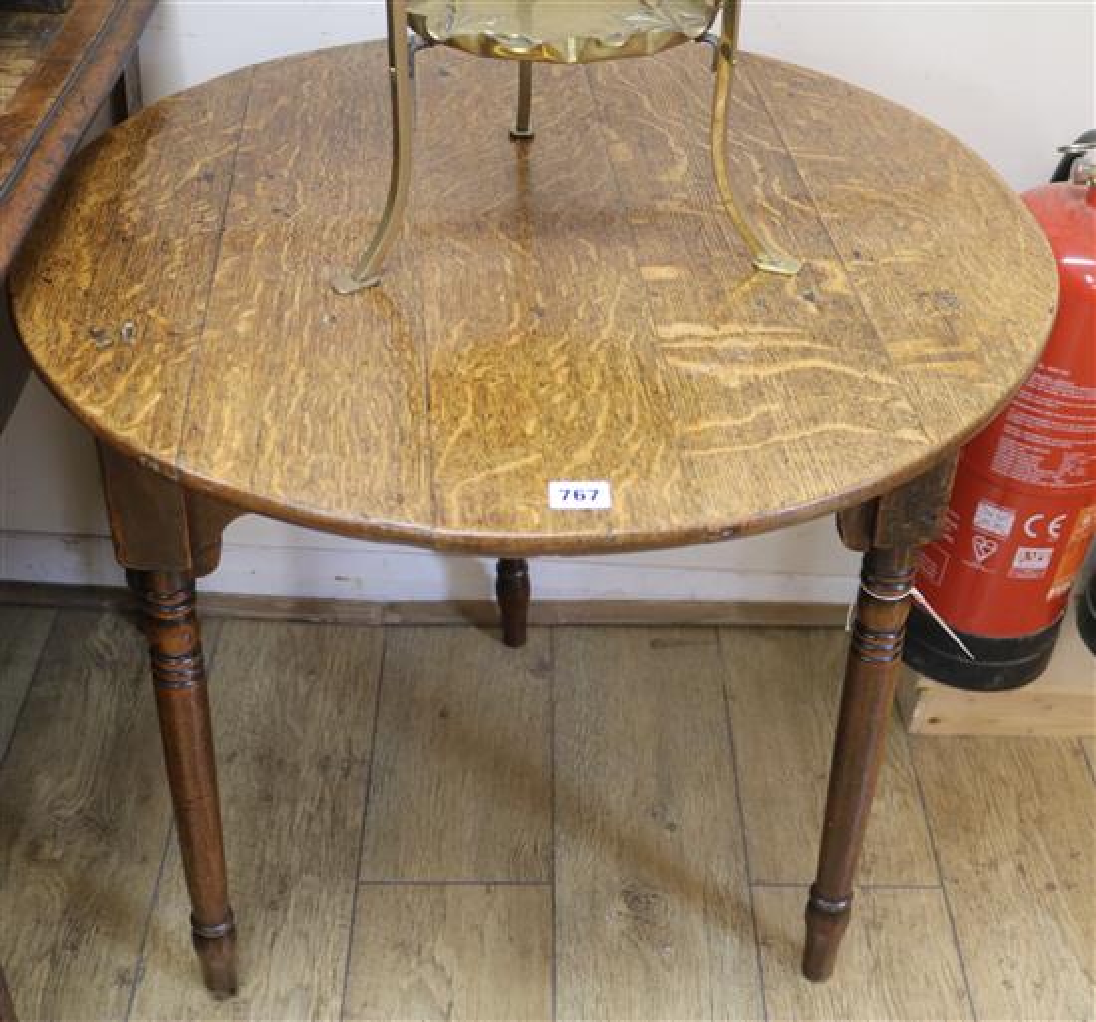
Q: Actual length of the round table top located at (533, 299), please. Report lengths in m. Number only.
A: 0.75
